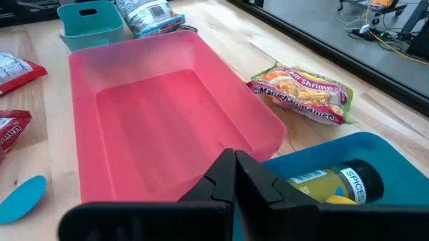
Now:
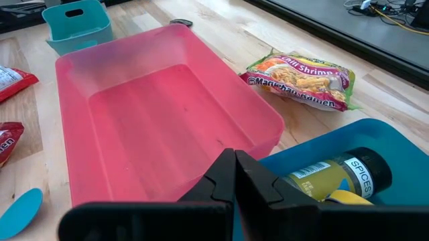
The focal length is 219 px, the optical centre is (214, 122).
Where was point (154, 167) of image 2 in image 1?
[156, 165]
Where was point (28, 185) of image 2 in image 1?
[31, 173]
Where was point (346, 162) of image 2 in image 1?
[342, 171]
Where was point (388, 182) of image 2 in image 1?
[380, 193]
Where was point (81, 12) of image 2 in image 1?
[94, 12]
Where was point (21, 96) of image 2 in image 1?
[29, 86]
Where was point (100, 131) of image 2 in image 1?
[106, 126]
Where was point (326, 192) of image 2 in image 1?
[322, 197]
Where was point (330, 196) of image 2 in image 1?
[326, 201]
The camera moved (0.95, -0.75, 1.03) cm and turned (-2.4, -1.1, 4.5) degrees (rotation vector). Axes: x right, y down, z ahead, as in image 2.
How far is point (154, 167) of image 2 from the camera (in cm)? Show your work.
Same point in image 1: (156, 165)
Lens distortion: small
Corrected for the turn = (156, 165) rotated by (2.4, 1.1, -4.5) degrees = (164, 160)
Parallax in x = 164 - 154 = 10 px
Pixels from centre = 164 - 214 = -50 px
Depth = (focal length × move right - pixels from centre × move ahead) / parallax = (219 × 0.95 - (-50) × 1.03) / 10 = (208.05 - (-51.5)) / 10 = 259.55 / 10 = 26.0 cm
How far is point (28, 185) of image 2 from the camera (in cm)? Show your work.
Same point in image 1: (31, 173)
Lens distortion: small
Corrected for the turn = (31, 173) rotated by (2.4, 1.1, -4.5) degrees = (44, 176)
Parallax in x = 44 - 28 = 16 px
Pixels from centre = 44 - 214 = -170 px
Depth = (focal length × move right - pixels from centre × move ahead) / parallax = (219 × 0.95 - (-170) × 1.03) / 16 = (208.05 - (-175.1)) / 16 = 383.15 / 16 = 23.9 cm
